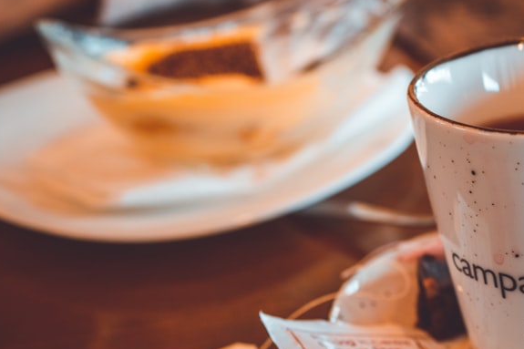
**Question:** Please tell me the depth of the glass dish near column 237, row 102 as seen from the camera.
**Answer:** about 55.5cm

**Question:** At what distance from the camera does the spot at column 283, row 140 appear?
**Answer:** about 57.9cm

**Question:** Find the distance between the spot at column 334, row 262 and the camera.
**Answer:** about 49.0cm

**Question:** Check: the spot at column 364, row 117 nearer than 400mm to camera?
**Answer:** no

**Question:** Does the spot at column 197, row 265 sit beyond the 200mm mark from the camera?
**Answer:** yes

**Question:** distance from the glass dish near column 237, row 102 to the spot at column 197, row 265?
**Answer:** about 8.8cm

